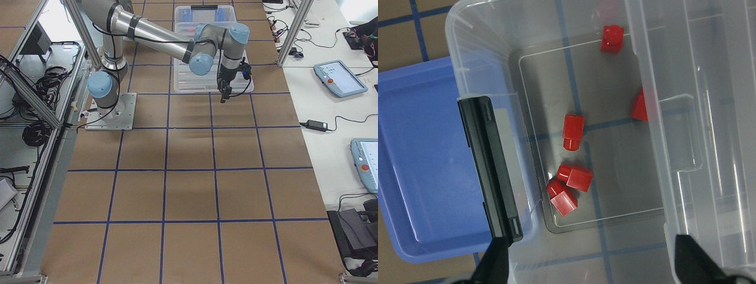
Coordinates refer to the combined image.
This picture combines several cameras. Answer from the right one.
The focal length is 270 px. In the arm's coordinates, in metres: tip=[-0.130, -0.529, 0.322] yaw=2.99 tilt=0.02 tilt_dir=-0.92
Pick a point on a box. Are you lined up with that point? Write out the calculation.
Box: at (485, 26)
Spot straight below the gripper: (580, 158)
Offset right in the image ≈ -0.114 m
Offset up in the image ≈ 0.183 m
Image right, in the arm's axes = (cos(yaw), sin(yaw)) = (cos(2.99), sin(2.99)) = (-0.989, 0.151)
Image up, in the arm's axes = (-sin(yaw), cos(yaw)) = (-0.151, -0.989)
Move = offset right × image right + offset up × image up = -0.114 × (-0.989, 0.151) + 0.183 × (-0.151, -0.989) = (0.085, -0.198) m
Goal = tip + move = (-0.130, -0.529) + (0.085, -0.198) = (-0.045, -0.727) m
Length of the move = √(0.085² + (-0.198)²) = 0.215 m
Lined up (within 0.02 m)? 0.215 ≥ 0.02, so no
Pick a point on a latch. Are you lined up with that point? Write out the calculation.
Latch: at (491, 172)
Spot straight below the gripper: (580, 158)
Offset right in the image ≈ -0.102 m
Offset up in the image ≈ 0.014 m (measured in the arm's xy plane; from this camera angle, the point appears below the landing spot)
Image right, in the arm's axes = (cos(yaw), sin(yaw)) = (cos(2.99), sin(2.99)) = (-0.989, 0.151)
Image up, in the arm's axes = (-sin(yaw), cos(yaw)) = (-0.151, -0.989)
Move = offset right × image right + offset up × image up = -0.102 × (-0.989, 0.151) + 0.014 × (-0.151, -0.989) = (0.099, -0.029) m
Goal = tip + move = (-0.130, -0.529) + (0.099, -0.029) = (-0.031, -0.558) m
Length of the move = √(0.099² + (-0.029)²) = 0.103 m
Lined up (within 0.02 m)? 0.103 ≥ 0.02, so no
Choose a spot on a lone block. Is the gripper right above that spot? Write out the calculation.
Lone block: at (573, 132)
Spot straight below the gripper: (580, 158)
Offset right in the image ≈ -0.011 m
Offset up in the image ≈ 0.048 m
Image right, in the arm's axes = (cos(yaw), sin(yaw)) = (cos(2.99), sin(2.99)) = (-0.989, 0.151)
Image up, in the arm's axes = (-sin(yaw), cos(yaw)) = (-0.151, -0.989)
Move = offset right × image right + offset up × image up = -0.011 × (-0.989, 0.151) + 0.048 × (-0.151, -0.989) = (0.004, -0.049) m
Goal = tip + move = (-0.130, -0.529) + (0.004, -0.049) = (-0.126, -0.578) m
Length of the move = √(0.004² + (-0.049)²) = 0.049 m
Lined up (within 0.02 m)? 0.049 ≥ 0.02, so no
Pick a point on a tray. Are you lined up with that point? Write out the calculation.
Tray: at (419, 178)
Spot straight below the gripper: (580, 158)
Offset right in the image ≈ -0.287 m
Offset up in the image ≈ -0.030 m
Image right, in the arm's axes = (cos(yaw), sin(yaw)) = (cos(2.99), sin(2.99)) = (-0.989, 0.151)
Image up, in the arm's axes = (-sin(yaw), cos(yaw)) = (-0.151, -0.989)
Move = offset right × image right + offset up × image up = -0.287 × (-0.989, 0.151) + (-0.030) × (-0.151, -0.989) = (0.288, -0.014) m
Goal = tip + move = (-0.130, -0.529) + (0.288, -0.014) = (0.158, -0.543) m
Length of the move = √(0.288² + (-0.014)²) = 0.288 m
Lined up (within 0.02 m)? 0.288 ≥ 0.02, so no
